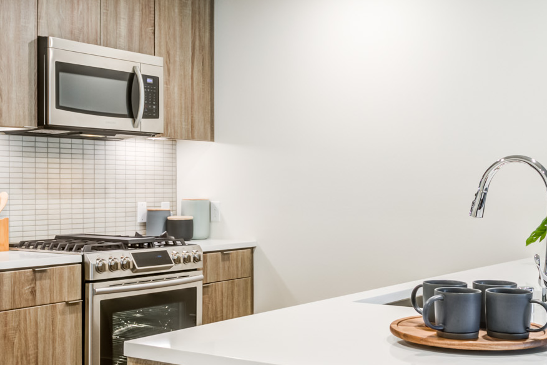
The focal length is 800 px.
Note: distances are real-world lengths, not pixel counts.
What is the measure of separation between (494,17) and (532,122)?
525mm

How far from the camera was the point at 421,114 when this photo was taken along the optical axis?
3.92 meters

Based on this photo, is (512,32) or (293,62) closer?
(512,32)

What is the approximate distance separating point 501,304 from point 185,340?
623 mm

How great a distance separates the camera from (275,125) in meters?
4.44

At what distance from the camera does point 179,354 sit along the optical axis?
1.54 m

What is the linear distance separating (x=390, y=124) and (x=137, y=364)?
2.63m

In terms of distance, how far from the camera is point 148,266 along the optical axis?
3.74 m

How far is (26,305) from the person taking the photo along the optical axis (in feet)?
10.7

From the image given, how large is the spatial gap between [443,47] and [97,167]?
1.90 metres

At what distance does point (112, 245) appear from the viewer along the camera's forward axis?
3742 millimetres

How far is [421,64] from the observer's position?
392 cm

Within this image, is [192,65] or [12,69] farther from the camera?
[192,65]

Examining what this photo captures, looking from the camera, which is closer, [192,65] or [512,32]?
[512,32]

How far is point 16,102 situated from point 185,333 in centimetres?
219

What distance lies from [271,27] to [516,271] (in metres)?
2.13

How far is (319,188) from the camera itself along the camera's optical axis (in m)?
4.28

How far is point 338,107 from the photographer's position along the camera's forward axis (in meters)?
4.20

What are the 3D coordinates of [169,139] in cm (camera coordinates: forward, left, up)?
(459, 59, 25)

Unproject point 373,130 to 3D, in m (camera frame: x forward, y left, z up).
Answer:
(4.08, -0.51, 0.26)

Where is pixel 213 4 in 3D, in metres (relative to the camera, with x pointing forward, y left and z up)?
(4.69, 0.35, 1.03)
